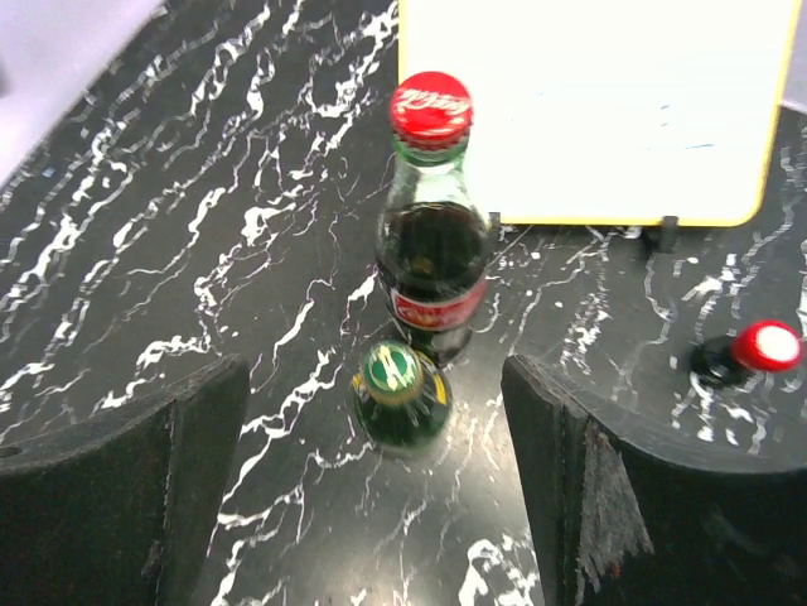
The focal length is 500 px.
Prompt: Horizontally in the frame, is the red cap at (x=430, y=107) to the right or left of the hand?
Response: right

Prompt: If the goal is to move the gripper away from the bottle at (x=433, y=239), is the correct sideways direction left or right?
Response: left

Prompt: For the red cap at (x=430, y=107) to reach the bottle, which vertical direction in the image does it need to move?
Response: down

